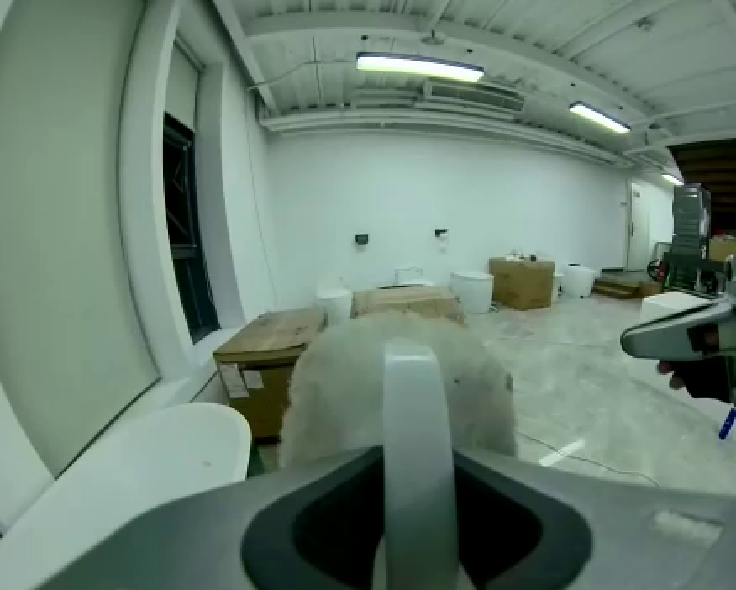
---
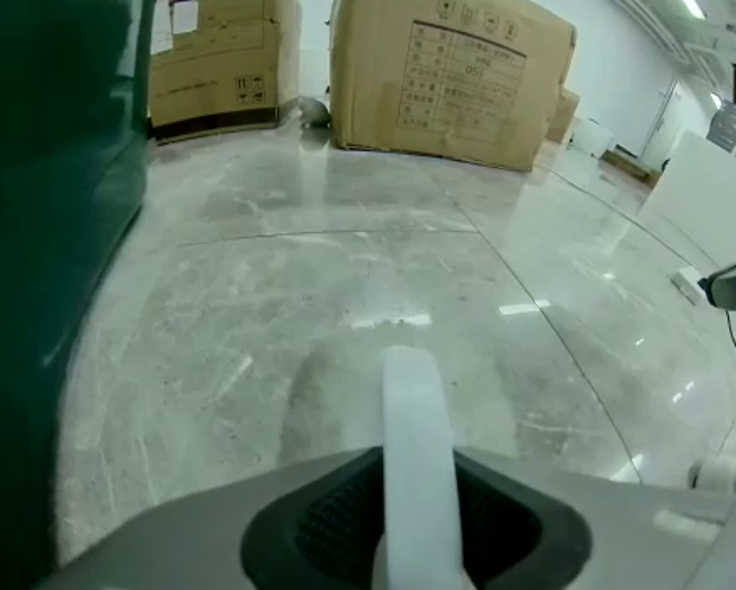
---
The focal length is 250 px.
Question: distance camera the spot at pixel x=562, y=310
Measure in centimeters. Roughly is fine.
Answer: 23

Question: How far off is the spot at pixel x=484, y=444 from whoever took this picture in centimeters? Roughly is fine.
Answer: 14

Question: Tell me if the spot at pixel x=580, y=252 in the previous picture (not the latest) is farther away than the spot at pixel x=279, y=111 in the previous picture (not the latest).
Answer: Yes

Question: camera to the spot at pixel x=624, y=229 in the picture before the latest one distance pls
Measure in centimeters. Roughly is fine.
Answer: 362

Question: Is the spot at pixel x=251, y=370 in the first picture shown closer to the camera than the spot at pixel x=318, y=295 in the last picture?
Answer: No

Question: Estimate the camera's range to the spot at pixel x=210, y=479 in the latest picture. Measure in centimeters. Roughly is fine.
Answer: 12

